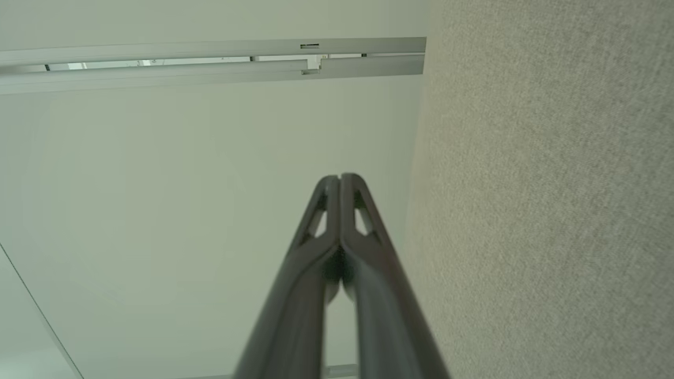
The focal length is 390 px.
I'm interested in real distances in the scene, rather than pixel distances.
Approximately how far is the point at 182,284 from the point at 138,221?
7.82 inches

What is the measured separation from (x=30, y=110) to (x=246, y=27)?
1.367 ft

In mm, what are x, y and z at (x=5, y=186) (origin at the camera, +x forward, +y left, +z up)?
(732, 650, 4)

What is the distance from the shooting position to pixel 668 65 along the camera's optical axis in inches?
5.54

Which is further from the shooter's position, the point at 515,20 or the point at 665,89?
the point at 515,20

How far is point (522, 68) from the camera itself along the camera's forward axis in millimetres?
233

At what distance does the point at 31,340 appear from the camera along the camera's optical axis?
38.29 inches

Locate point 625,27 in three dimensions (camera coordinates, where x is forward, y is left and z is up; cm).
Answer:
(15.7, -12.0, 6.7)

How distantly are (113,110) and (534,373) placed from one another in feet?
2.340

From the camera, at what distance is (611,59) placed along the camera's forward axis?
0.166 meters

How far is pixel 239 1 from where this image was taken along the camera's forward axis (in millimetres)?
586

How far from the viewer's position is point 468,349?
342 mm

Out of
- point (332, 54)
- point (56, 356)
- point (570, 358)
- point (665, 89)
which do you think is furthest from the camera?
point (56, 356)

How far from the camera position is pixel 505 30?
248 mm

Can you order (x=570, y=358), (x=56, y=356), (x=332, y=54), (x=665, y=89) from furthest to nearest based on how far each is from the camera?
(x=56, y=356)
(x=332, y=54)
(x=570, y=358)
(x=665, y=89)

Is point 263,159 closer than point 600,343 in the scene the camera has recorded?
No

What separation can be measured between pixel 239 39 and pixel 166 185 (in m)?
0.331

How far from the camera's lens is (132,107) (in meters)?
0.668

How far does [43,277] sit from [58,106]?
43.8 centimetres

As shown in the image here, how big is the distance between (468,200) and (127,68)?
1.947ft

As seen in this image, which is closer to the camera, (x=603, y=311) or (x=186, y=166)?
(x=603, y=311)

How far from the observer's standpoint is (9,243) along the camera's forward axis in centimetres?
80.8

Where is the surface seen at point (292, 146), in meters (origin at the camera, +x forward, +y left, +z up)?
(0.743, 0.086, 0.082)
